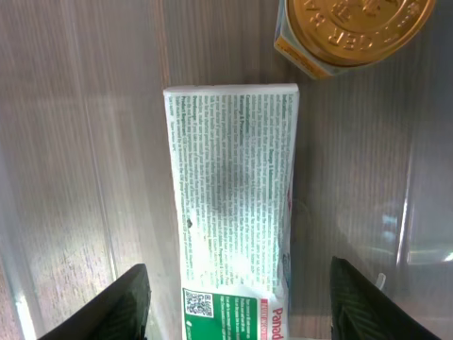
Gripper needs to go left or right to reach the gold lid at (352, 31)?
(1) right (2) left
(1)
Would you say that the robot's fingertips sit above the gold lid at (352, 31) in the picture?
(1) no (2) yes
(1)
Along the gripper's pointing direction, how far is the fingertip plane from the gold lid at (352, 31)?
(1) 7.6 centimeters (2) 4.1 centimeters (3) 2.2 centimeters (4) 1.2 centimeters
(3)
